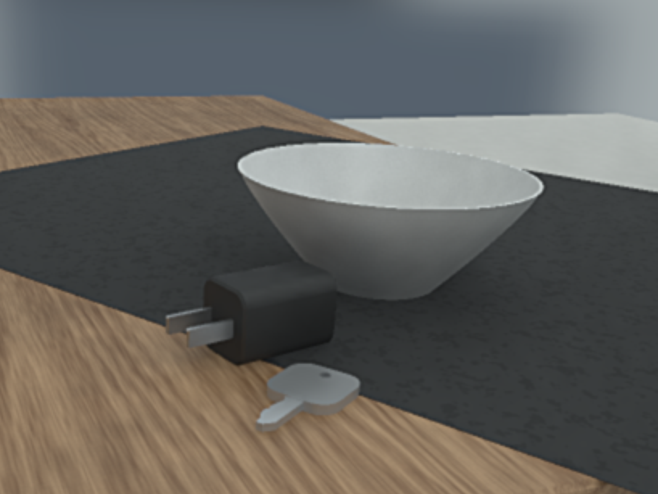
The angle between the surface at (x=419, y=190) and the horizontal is 52 degrees.
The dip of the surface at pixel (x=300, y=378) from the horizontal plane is 0 degrees.
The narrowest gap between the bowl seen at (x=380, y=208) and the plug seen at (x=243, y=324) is 0.018 m.
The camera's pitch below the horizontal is 17 degrees.
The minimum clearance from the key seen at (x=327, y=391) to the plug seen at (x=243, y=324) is 0.011 m.
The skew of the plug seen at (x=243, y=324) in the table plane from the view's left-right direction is 41 degrees.
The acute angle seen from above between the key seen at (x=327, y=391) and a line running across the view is 61 degrees.
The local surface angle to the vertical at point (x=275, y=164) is 32 degrees.
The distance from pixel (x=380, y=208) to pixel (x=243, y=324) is 0.068 m.
